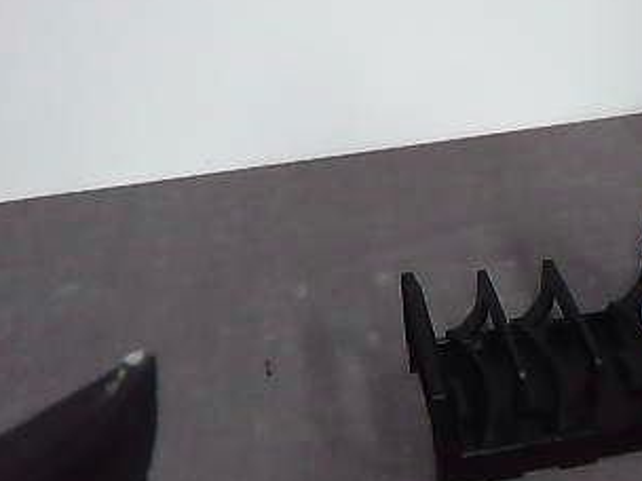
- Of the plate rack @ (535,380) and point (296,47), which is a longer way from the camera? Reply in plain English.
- Farther: point (296,47)
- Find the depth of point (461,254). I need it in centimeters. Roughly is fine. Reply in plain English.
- Around 77 cm.
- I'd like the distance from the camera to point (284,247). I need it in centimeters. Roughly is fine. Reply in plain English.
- About 81 cm from the camera.
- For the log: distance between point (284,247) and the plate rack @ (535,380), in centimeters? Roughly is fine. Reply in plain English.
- Somewhere around 27 cm.
